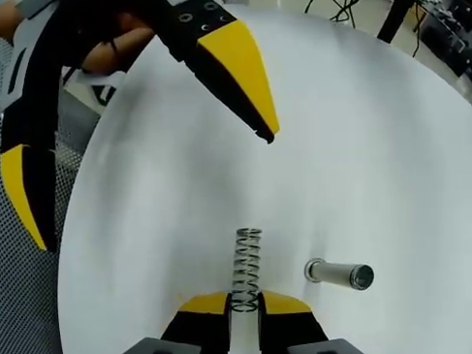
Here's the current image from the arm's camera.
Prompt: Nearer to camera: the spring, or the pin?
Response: pin

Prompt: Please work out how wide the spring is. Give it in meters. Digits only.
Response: 0.016

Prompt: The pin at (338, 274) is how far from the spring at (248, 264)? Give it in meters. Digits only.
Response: 0.057

